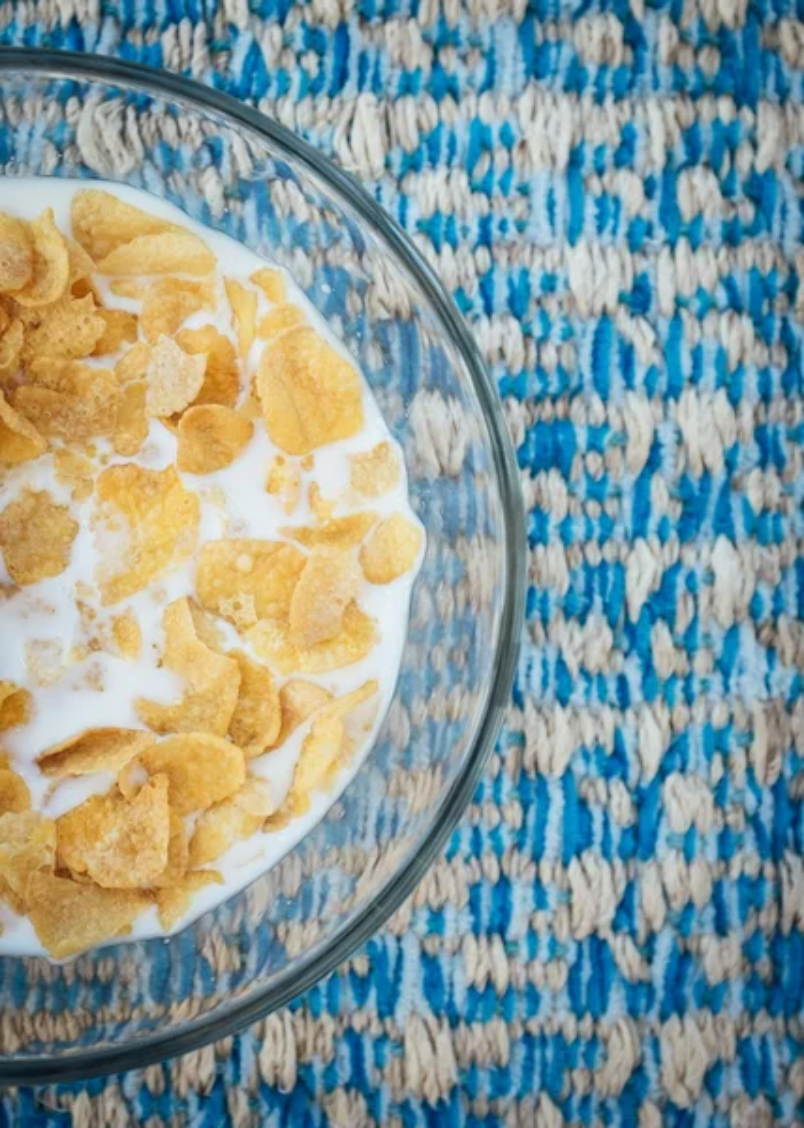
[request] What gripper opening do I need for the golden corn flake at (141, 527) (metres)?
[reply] 0.018 metres
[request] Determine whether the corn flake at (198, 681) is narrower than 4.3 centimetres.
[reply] yes
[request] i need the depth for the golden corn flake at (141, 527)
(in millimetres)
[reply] 365 millimetres
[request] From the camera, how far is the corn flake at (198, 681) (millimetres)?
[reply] 363 millimetres
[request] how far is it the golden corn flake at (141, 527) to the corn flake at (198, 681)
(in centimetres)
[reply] 2.8 centimetres
